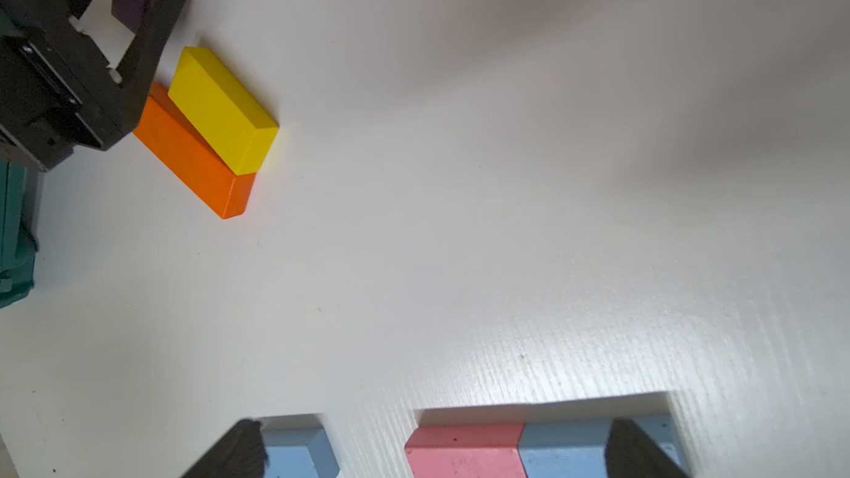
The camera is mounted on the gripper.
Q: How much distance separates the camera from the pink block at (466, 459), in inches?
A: It's roughly 7.2 in from the lens.
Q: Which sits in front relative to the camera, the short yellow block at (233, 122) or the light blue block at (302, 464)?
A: The short yellow block is nearer the lens.
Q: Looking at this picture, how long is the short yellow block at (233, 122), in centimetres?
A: About 6.4 cm.
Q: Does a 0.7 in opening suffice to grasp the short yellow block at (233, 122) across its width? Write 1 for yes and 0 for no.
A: 0
